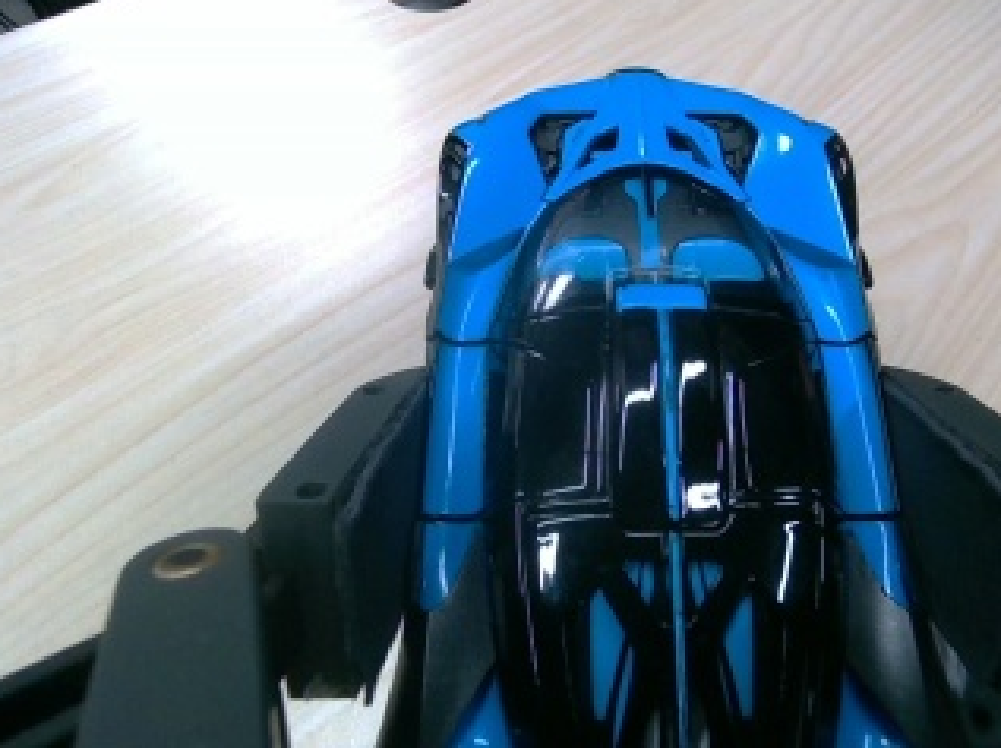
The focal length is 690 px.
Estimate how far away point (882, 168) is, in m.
0.296
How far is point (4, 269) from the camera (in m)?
0.240
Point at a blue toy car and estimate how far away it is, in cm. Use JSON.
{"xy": [661, 541], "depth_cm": 7.5}
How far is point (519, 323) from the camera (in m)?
0.088
